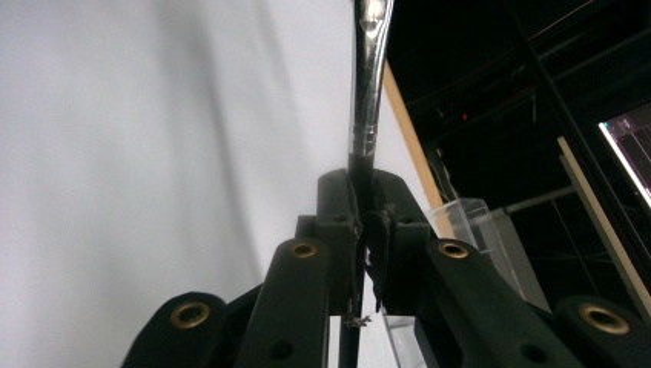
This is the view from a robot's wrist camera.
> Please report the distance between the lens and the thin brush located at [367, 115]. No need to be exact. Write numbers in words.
Eight centimetres.
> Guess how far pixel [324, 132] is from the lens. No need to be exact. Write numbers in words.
Thirty-five centimetres.
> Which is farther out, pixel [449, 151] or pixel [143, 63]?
Pixel [449, 151].
